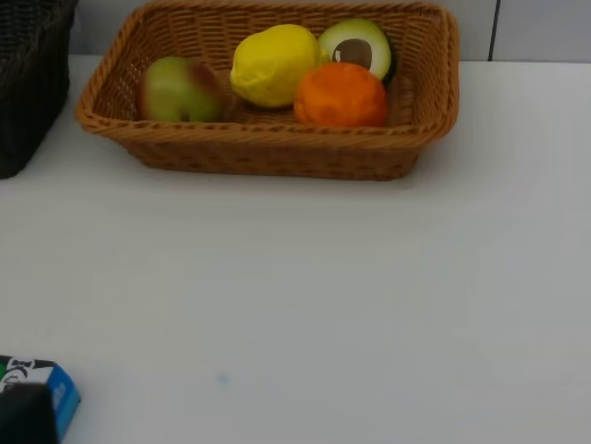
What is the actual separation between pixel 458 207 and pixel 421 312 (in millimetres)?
109

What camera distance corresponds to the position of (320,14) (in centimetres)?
62.6

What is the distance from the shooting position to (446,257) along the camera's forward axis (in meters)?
0.491

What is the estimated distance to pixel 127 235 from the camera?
530 mm

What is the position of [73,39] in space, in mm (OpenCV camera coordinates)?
(-222, -182, 701)

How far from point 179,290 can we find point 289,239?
0.090 metres

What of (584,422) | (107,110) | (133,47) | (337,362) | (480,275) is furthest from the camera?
(133,47)

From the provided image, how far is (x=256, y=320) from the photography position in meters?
0.463

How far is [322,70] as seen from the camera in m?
0.545

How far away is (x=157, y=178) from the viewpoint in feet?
1.889

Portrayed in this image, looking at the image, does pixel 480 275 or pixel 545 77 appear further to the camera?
pixel 545 77

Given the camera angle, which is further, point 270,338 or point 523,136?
point 523,136

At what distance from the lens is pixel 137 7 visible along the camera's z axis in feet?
2.182

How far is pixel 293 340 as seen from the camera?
0.449 meters

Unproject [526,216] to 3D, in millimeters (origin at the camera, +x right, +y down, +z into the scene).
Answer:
(174, -4, 514)

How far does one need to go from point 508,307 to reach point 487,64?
0.296 metres

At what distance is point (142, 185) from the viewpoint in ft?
1.874

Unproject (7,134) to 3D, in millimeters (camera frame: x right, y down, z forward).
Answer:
(-228, -69, 554)

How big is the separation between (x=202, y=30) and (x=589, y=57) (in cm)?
36.1

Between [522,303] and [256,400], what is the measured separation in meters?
0.188

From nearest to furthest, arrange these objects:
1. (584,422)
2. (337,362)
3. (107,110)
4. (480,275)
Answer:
(584,422), (337,362), (480,275), (107,110)

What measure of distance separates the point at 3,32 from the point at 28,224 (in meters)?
0.218

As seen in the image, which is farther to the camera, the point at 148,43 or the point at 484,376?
the point at 148,43
